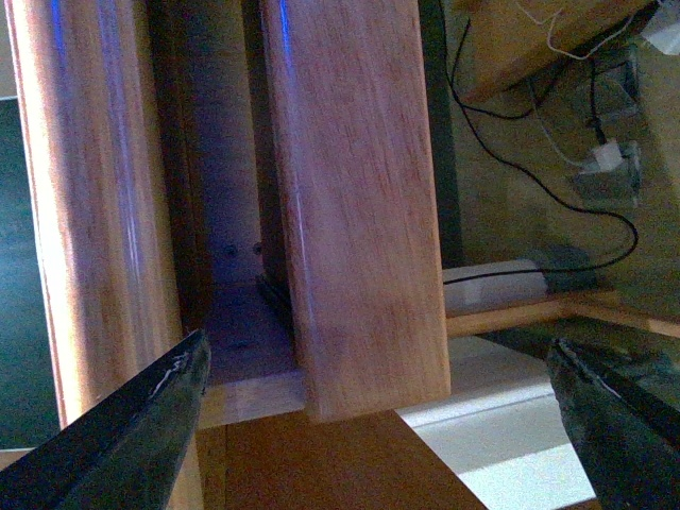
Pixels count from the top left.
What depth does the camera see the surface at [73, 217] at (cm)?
9.7 centimetres or so.

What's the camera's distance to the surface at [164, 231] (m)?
0.110 metres.

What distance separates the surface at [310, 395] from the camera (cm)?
It's about 12.0 centimetres away.

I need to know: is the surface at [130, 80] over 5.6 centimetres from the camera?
Yes

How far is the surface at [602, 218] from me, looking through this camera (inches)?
32.2 inches from the camera.

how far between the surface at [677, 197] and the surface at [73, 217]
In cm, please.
Looks like 84.7 centimetres.

